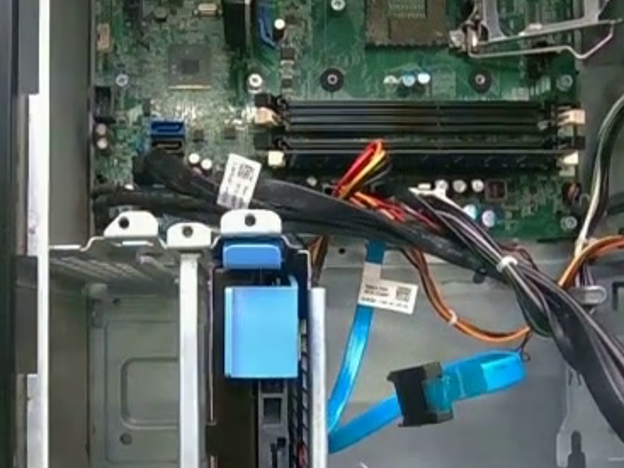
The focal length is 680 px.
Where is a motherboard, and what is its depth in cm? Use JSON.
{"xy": [283, 19], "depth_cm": 34.1}
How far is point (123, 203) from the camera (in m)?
0.29
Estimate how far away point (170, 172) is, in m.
0.28
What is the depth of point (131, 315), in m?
0.35
